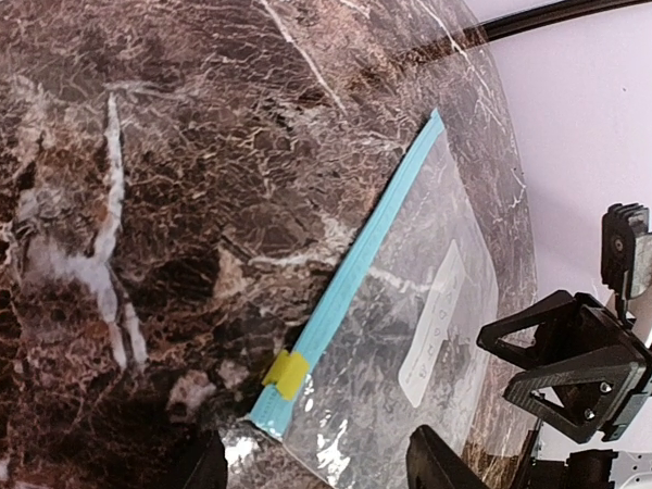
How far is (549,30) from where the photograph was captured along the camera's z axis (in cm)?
54.7

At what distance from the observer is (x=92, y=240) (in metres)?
0.077

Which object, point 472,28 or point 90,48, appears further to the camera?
point 472,28

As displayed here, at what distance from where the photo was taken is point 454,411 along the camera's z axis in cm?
23.0

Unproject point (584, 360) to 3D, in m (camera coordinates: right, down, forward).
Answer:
(0.148, 0.065, 0.171)

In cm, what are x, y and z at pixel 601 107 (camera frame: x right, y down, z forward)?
(49.6, -24.6, 51.2)

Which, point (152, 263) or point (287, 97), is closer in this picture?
point (152, 263)

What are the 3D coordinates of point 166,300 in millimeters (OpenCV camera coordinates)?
(-41, 15, 91)

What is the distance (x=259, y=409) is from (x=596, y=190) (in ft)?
2.233

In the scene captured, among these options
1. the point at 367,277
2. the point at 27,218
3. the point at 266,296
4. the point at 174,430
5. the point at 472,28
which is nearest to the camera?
the point at 27,218

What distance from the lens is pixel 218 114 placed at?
0.110 m

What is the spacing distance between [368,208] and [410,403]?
0.344 ft

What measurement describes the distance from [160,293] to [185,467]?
44 millimetres

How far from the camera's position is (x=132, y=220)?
0.280 feet

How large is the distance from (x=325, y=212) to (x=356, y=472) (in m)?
0.113

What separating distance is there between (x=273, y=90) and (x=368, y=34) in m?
0.104

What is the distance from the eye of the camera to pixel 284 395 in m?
0.109

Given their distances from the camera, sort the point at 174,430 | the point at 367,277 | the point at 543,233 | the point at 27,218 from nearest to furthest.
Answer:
the point at 27,218 < the point at 174,430 < the point at 367,277 < the point at 543,233

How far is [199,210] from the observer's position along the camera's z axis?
101 millimetres

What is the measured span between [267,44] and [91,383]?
0.129 meters

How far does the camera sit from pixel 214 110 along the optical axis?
108 millimetres

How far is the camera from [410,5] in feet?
0.858

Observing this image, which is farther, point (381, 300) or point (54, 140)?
point (381, 300)
